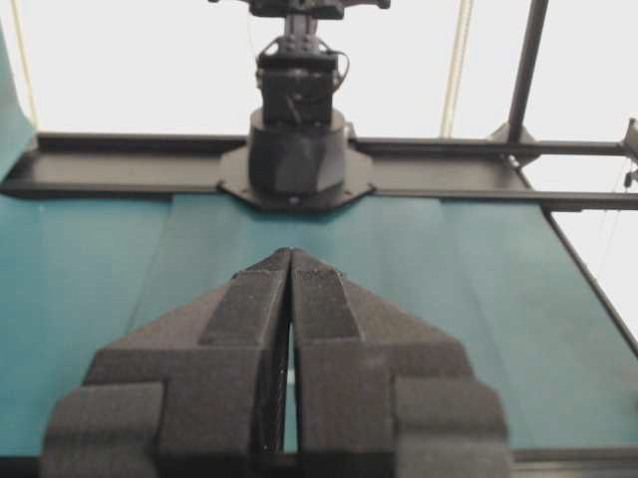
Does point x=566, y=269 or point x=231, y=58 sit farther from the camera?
Looking at point x=566, y=269 and point x=231, y=58, the one further back is point x=231, y=58.

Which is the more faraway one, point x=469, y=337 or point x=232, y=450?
Given point x=469, y=337 and point x=232, y=450, the farther one from the lens is point x=469, y=337.

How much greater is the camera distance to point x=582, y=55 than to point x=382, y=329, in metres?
Depth-wise, point x=582, y=55 exceeds point x=382, y=329 by 0.954 m.

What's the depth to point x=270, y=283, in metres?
Point x=270, y=283 lies at roughly 0.131 m from the camera.

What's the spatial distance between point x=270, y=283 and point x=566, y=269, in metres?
The segment joining point x=270, y=283 and point x=566, y=269 has a length of 0.600 m.

